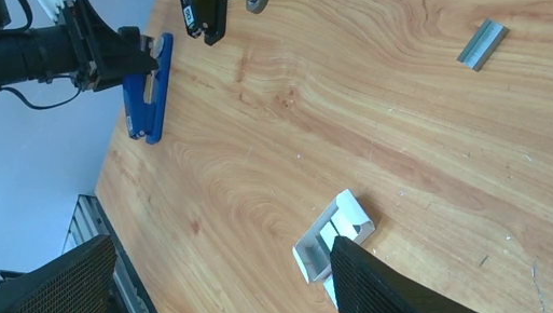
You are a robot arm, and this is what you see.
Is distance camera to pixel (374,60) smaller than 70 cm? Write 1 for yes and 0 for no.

1

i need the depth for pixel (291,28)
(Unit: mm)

Estimated at 419 mm.

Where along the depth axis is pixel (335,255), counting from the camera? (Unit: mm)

The camera is 141 mm from pixel (335,255).

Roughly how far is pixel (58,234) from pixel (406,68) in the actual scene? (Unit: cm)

I'd say 72.6 cm.

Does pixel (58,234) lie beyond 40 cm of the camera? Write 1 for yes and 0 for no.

1

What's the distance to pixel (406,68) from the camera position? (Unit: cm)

31.0 cm.

